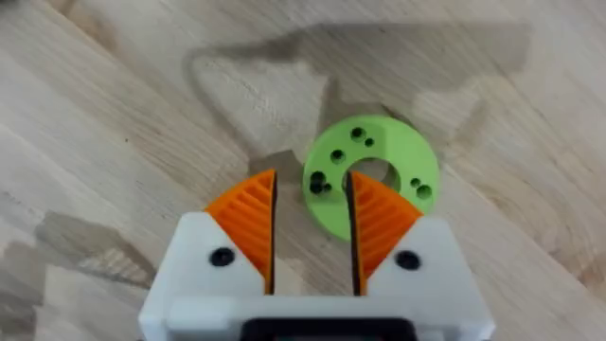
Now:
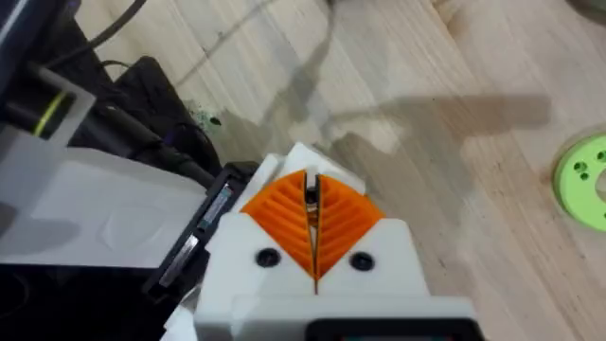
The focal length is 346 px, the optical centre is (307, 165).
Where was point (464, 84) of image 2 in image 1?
[152, 108]
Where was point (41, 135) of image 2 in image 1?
out of view
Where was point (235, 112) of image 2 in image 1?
out of view
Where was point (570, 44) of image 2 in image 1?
[251, 18]
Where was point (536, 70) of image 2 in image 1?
[228, 64]
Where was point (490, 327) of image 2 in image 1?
out of view
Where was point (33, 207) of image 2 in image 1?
out of view
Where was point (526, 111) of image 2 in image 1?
[241, 120]
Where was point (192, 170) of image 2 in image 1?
out of view
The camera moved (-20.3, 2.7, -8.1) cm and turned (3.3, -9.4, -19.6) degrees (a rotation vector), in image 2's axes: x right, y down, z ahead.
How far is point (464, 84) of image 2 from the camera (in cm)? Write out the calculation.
Match in image 1: (152, 108)
Lens distortion: small
Corrected for the turn = (152, 108) rotated by (-3.3, 9.4, 19.6) degrees = (239, 94)
Disparity in x = 239 - 464 = -225 px
Pixels from centre = 239 - 307 = -68 px
Depth = (focal length · move right - pixels from centre · move ahead) / disparity = (346 · (-20.3) - (-68) · (-8.1)) / (-225) = (-7023.8 - 550.8) / (-225) = -7574.6 / (-225) = 33.7 cm
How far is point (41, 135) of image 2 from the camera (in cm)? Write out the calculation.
Match in image 1: out of view, so can't triangulate
Depth ≈ 11.7 cm
